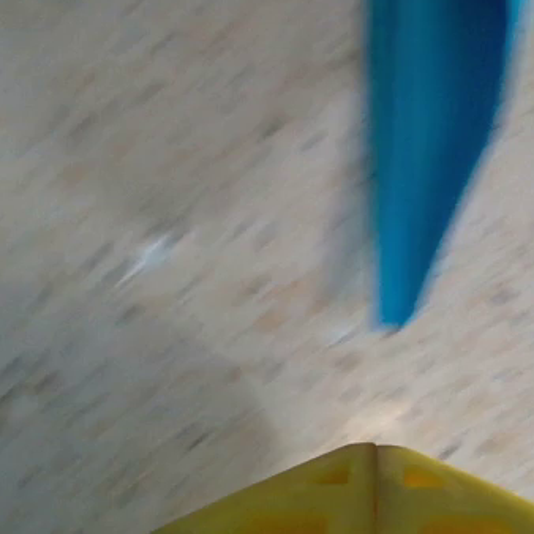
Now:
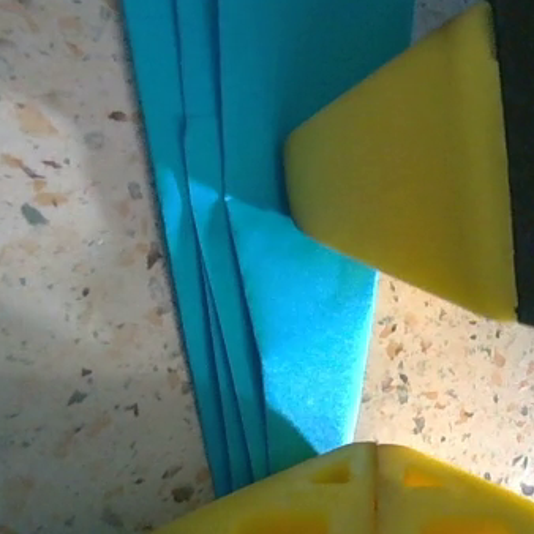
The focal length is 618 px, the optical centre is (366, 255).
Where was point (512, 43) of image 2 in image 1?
out of view
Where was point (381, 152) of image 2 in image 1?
out of view
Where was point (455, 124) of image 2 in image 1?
out of view
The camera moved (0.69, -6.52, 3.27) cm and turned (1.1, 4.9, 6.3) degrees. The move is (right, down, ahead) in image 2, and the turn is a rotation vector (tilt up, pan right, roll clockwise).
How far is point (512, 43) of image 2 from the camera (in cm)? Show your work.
In image 1: out of view, so can't triangulate
Estimated depth ≈ 6.3 cm
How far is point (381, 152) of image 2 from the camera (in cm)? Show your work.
In image 1: out of view, so can't triangulate
Estimated depth ≈ 7.6 cm
